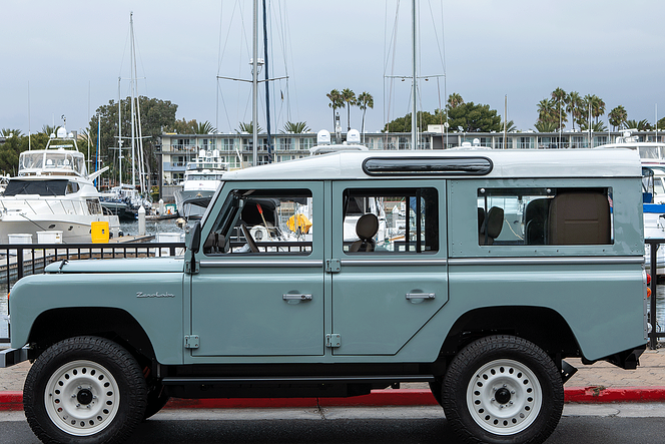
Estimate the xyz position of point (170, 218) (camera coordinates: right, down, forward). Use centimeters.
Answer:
(-1168, -21, 5815)

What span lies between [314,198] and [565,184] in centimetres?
188

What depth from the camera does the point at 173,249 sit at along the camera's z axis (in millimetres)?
9258

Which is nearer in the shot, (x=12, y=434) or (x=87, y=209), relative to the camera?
(x=12, y=434)

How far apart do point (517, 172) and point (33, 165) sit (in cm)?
3390

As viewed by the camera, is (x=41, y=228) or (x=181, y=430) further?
(x=41, y=228)

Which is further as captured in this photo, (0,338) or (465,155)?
(0,338)

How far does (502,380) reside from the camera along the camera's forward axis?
6019mm

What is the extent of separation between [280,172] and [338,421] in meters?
2.52

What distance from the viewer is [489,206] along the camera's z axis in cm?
606

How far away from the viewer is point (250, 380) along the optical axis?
604 cm

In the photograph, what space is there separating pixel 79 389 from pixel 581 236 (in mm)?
3958

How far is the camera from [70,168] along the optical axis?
35.2 m

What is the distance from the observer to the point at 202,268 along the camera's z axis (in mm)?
6049

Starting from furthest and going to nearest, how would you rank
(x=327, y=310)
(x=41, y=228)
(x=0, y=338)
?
(x=41, y=228) → (x=0, y=338) → (x=327, y=310)

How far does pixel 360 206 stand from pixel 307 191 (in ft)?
1.35

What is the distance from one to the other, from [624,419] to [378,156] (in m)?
3.39

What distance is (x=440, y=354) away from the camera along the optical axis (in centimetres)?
617

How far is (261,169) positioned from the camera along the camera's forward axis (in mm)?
6092

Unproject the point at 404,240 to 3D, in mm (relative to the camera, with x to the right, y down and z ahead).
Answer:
(544, 137, 6101)

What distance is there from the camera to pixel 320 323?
6002mm

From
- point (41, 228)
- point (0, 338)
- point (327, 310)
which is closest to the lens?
point (327, 310)

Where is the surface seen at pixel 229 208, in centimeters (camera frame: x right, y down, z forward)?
(-78, -10, 611)
